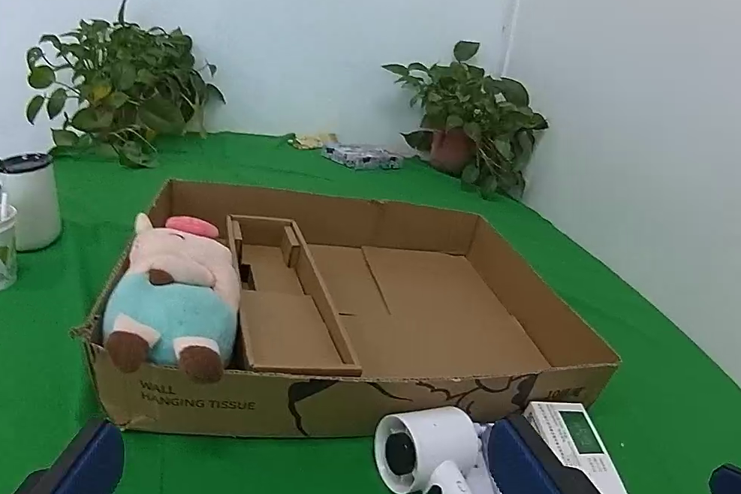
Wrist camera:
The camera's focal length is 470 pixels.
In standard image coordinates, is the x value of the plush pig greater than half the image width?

No

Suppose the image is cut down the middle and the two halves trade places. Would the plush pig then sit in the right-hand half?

Yes

